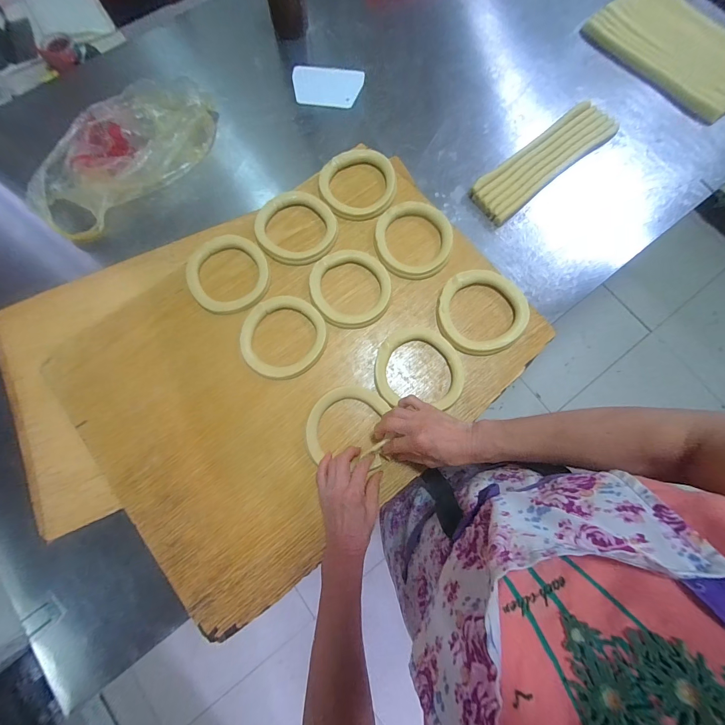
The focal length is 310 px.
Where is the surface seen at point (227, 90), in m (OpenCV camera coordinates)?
(-0.297, -0.596, 0.691)

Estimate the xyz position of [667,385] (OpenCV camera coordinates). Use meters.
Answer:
(1.370, 0.103, 1.415)

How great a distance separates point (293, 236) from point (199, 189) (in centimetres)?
22.7

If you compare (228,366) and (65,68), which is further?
(65,68)

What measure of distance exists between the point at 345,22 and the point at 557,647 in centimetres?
111.3

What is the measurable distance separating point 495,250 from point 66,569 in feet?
2.906

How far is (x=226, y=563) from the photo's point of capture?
0.464 meters

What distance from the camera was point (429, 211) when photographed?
0.588 m

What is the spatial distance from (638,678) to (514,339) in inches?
17.50

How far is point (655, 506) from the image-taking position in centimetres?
20.4

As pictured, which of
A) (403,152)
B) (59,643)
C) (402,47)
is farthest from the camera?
(402,47)

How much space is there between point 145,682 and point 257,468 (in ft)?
4.516

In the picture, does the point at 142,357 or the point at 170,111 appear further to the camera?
the point at 170,111

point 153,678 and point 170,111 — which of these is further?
point 153,678

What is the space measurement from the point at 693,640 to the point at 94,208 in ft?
2.970

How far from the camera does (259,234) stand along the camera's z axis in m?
0.581

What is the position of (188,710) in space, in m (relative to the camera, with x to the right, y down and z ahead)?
(-0.647, 1.295, 1.171)

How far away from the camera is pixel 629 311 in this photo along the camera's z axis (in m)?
1.430

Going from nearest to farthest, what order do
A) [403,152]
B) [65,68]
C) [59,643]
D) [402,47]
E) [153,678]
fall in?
[59,643], [403,152], [402,47], [65,68], [153,678]

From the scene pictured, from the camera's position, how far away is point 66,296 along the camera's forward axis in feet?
1.848

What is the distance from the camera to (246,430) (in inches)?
19.97

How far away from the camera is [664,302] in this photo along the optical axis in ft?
4.804

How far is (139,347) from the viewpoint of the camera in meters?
0.542
